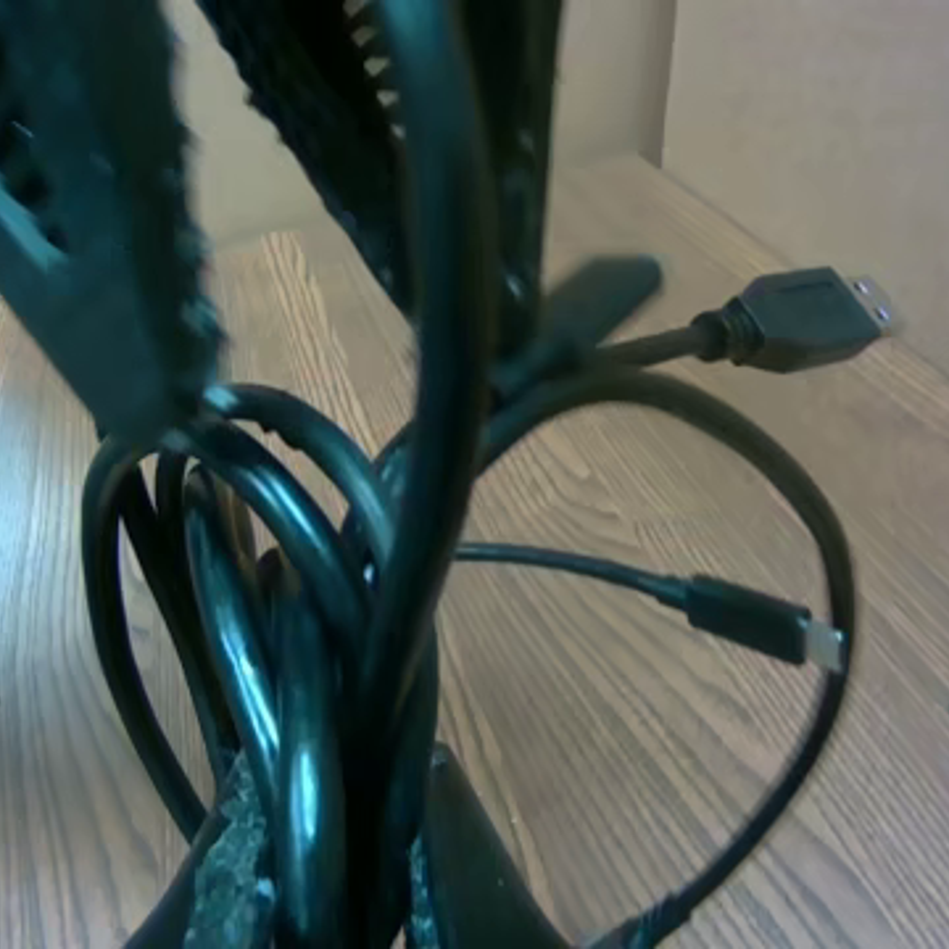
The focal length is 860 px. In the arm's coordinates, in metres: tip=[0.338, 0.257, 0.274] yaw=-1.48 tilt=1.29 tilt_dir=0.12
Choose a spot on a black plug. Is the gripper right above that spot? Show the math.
Black plug: at (797, 325)
Spot straight below the gripper: (376, 784)
Gap right in the picture: about 0.069 m
Gap up in the picture: about 0.071 m
Picture right, in the arm's axes = (cos(yaw), sin(yaw)) = (cos(-1.48), sin(-1.48)) = (0.091, -0.996)
Picture up, in the arm's axes = (-sin(yaw), cos(yaw)) = (0.996, 0.091)
Move = gap right * picture right + gap up * picture up = 0.069 * (0.091, -0.996) + 0.071 * (0.996, 0.091) = (0.077, -0.062) m
Target = tip + move = (0.338, 0.257) + (0.077, -0.062) = (0.415, 0.195) m
Distance to move = sqrt(0.077^2 + (-0.062)^2) = 0.099 m
Lined up (within 0.02 m)? 0.099 >= 0.02, so no
